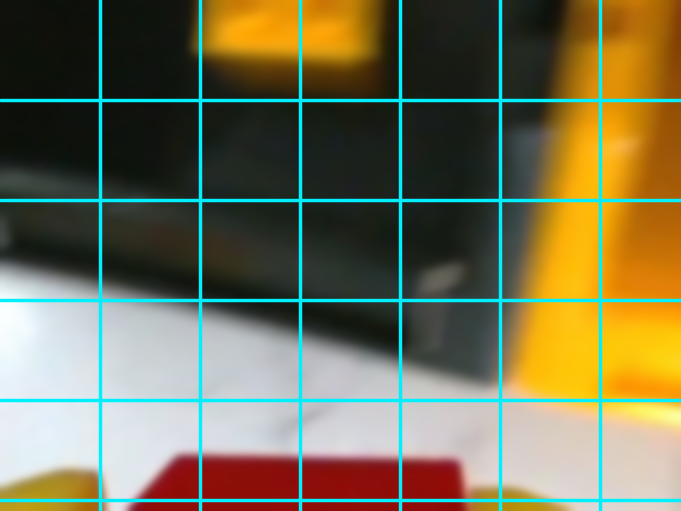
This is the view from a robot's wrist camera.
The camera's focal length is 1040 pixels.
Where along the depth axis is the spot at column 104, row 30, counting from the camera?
That's 9.5 inches.
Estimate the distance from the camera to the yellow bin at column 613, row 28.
Somewhere near 5.9 inches.
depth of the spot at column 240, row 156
Maybe 9.3 inches.
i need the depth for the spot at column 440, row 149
Maybe 9.0 inches.
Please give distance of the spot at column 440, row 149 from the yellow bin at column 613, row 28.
It's about 3.2 inches.
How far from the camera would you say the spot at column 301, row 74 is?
8.3 inches.
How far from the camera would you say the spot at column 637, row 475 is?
That's 8.7 inches.
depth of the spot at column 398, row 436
That's 9.0 inches.
